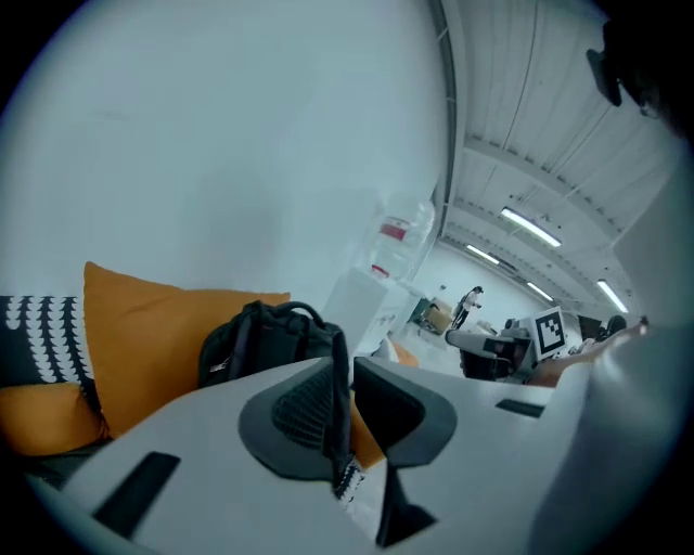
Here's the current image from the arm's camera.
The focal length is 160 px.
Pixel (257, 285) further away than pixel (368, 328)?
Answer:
no
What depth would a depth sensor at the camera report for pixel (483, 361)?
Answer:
It's roughly 0.196 metres from the lens.
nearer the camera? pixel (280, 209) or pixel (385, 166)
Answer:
Pixel (280, 209), by the look of it.
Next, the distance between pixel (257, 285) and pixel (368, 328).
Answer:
My estimate is 0.557 metres.
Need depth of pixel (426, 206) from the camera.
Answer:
Around 0.782 metres.
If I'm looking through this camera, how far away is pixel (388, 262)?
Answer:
About 0.831 metres from the camera.
